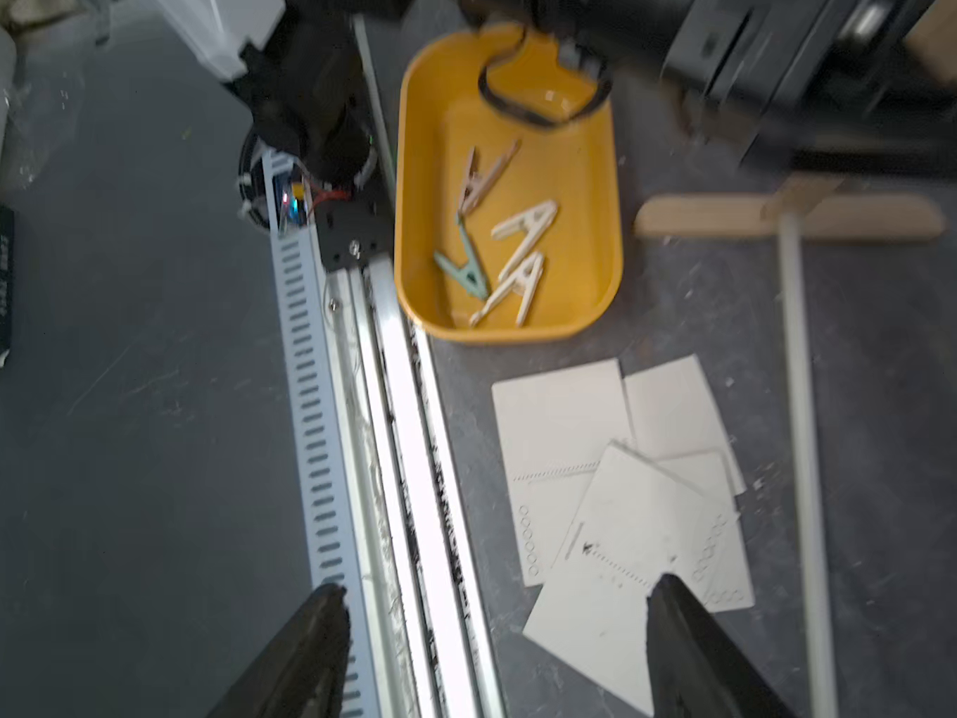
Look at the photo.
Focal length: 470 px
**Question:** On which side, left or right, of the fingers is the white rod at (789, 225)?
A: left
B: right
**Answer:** B

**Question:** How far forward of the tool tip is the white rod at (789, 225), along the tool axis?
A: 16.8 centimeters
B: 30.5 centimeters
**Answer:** B

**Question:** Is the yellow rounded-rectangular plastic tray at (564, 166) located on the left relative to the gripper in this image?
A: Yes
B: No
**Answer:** B

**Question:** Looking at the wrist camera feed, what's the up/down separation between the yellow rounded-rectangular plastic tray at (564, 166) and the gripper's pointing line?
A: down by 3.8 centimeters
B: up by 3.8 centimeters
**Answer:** B

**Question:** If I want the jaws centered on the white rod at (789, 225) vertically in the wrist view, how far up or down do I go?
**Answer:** up by 0.7 centimeters

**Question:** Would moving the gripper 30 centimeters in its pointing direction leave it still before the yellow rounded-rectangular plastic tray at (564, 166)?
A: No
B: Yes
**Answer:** B

